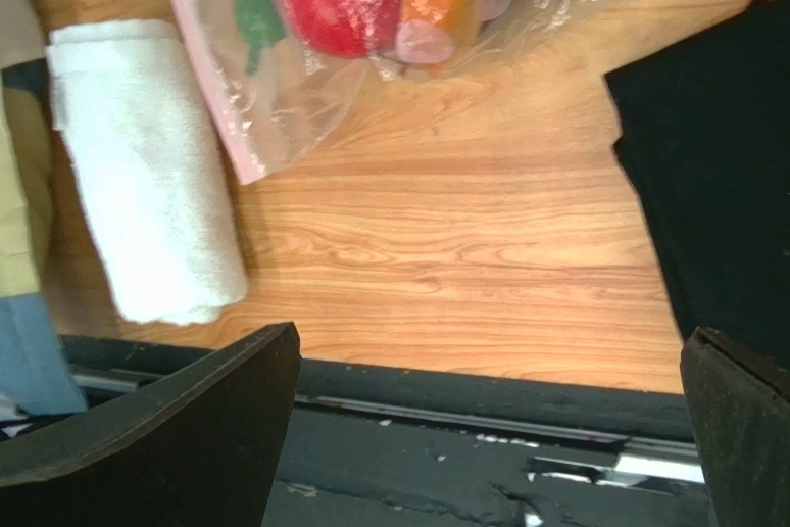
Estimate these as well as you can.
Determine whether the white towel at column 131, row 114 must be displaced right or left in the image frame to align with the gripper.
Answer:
Right.
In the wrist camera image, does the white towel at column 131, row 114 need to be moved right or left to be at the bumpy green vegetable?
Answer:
Right.
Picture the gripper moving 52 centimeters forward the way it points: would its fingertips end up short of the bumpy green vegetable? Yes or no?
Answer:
No.
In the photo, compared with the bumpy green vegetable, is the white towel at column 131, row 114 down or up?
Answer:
Down.
